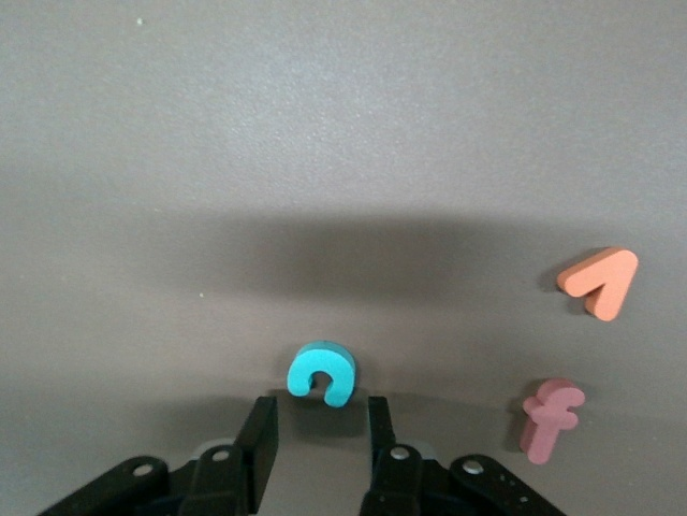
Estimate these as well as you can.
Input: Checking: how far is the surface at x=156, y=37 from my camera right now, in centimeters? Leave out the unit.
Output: 13.8
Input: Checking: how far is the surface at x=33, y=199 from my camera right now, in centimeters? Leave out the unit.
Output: 15.0
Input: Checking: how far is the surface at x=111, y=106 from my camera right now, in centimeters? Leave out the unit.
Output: 14.3
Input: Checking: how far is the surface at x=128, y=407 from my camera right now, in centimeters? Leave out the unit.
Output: 16.5
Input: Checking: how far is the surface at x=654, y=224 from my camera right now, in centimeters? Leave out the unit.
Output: 14.5
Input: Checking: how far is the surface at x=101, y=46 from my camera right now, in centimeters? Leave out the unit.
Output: 13.9
